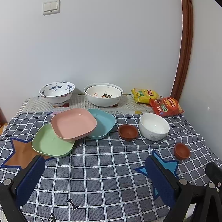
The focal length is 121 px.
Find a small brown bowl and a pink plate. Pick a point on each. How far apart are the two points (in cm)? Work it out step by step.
Small brown bowl: pixel (128, 132), depth: about 42.6 cm
Pink plate: pixel (74, 124), depth: about 41.8 cm
Gap in the image plane: about 19.5 cm
Depth gap = 42.6 - 41.8 = 0.8 cm
Total distance = sqrt(gap in the image plane^2 + depth gap^2) = sqrt(19.5^2 + 0.8^2) = 19.5 cm
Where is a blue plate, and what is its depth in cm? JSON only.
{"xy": [104, 123], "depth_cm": 47.1}
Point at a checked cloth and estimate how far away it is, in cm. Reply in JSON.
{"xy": [97, 172], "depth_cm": 31.4}
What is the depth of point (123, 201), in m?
0.243
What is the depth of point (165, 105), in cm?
51.8
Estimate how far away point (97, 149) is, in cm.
35.4
